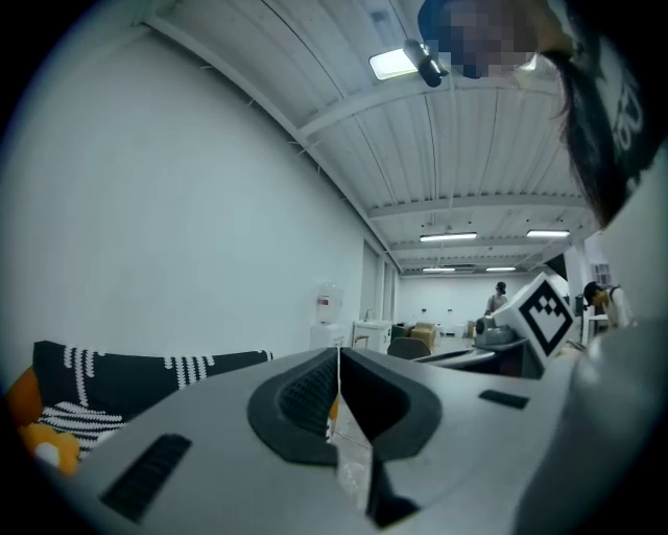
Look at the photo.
1. Farther one, pixel column 237, row 321 or pixel column 388, row 265?
pixel column 388, row 265
2. What's the camera depth reading for pixel column 364, row 159? A rough figure will do.
6 ft
3. Distance, pixel column 288, row 188 to pixel column 364, row 159? A rough figure will do.
4 ft
4. From this vantage point, how far off is pixel column 288, row 188? A rough figure will do.
5 ft
5. How far into the scene is pixel column 248, row 268, counting from the camera? A rough figure will do.
4 ft
6. Tell me how far into the scene pixel column 301, row 305 sits, measured from the camera. A rough figure will do.
5 ft
7. What's the depth to pixel column 405, row 150? A rough figure will do.
5 ft
